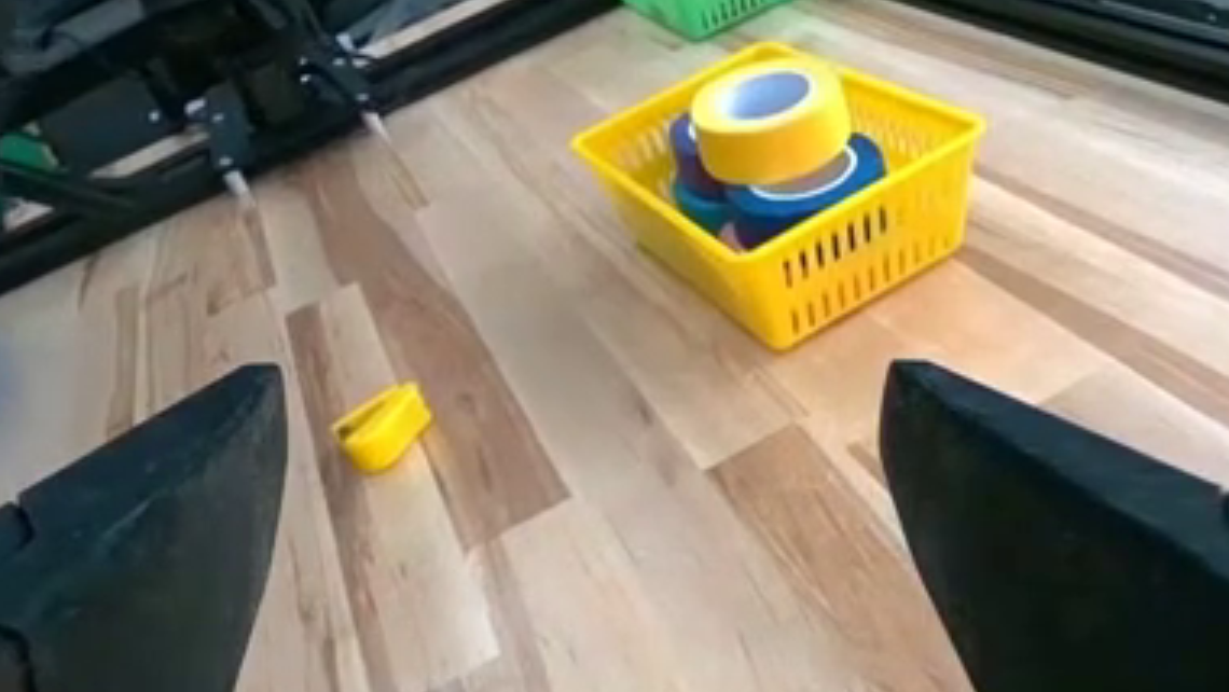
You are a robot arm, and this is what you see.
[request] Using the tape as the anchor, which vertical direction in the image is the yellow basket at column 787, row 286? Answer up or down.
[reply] Down
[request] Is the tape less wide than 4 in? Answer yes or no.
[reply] Yes
